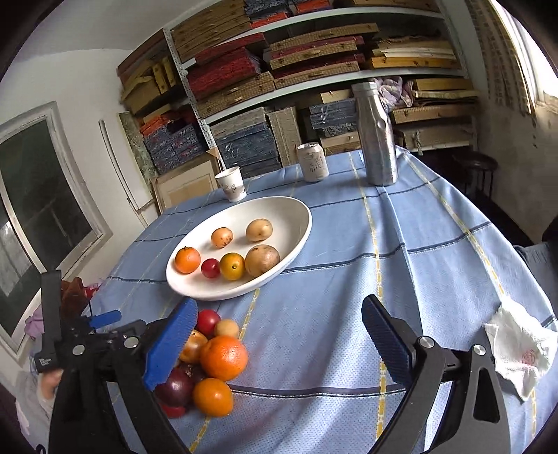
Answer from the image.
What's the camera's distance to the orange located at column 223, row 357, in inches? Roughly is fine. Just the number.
7
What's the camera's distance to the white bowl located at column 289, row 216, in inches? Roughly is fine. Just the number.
15
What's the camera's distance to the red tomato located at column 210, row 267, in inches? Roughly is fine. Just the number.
12
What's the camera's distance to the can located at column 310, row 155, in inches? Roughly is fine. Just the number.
19
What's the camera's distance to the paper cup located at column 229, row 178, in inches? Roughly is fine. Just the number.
21
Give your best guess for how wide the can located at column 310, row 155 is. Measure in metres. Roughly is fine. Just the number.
0.06
